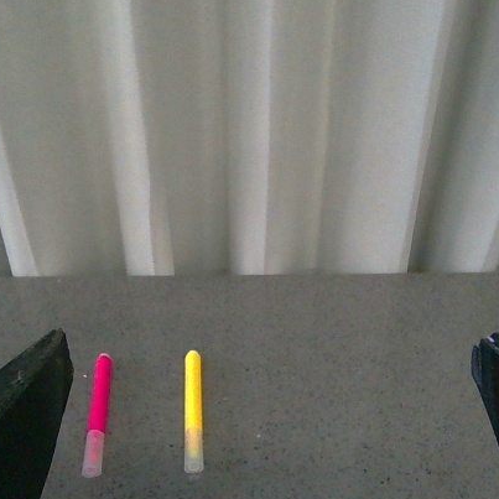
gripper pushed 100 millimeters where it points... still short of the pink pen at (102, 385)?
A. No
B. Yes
B. Yes
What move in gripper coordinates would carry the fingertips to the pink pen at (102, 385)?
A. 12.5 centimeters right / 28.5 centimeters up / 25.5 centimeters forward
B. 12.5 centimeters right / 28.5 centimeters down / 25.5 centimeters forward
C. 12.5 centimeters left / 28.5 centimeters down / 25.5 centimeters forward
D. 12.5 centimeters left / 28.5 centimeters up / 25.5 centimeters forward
C. 12.5 centimeters left / 28.5 centimeters down / 25.5 centimeters forward
